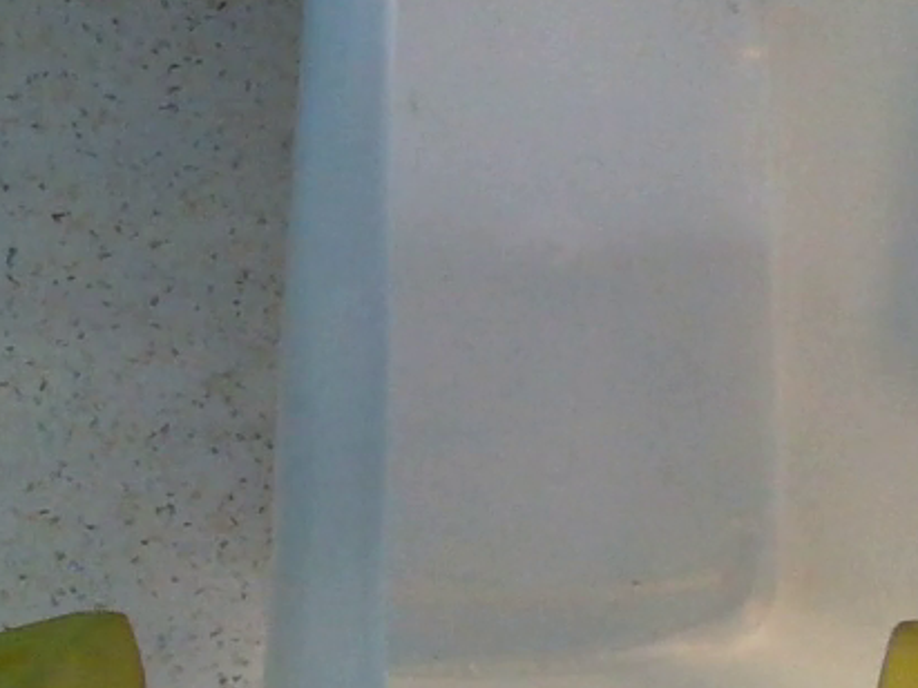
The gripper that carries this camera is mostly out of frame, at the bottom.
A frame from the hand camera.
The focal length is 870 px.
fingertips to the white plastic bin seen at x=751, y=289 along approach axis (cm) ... 26
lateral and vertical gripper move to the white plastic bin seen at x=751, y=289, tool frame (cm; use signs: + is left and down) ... (-10, 7)
